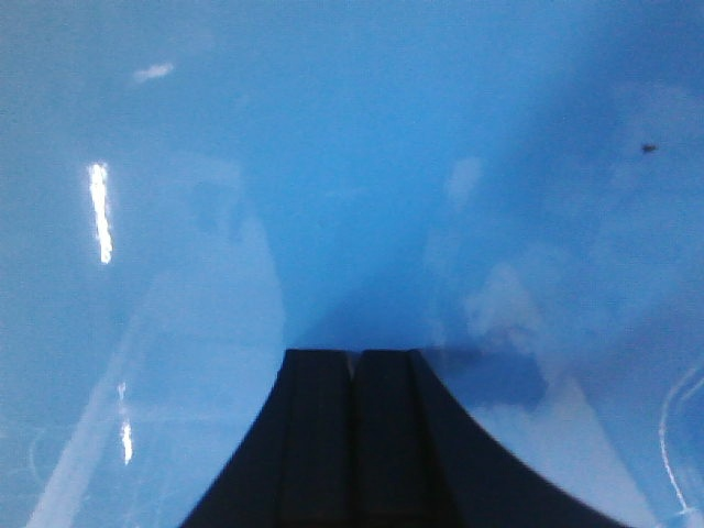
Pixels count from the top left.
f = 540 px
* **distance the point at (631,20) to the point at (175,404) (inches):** 4.4
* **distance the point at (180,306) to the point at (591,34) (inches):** 3.5
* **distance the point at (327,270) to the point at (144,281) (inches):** 1.4
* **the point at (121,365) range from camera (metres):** 0.114
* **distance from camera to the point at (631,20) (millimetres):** 87
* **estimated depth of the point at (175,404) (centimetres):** 11.8
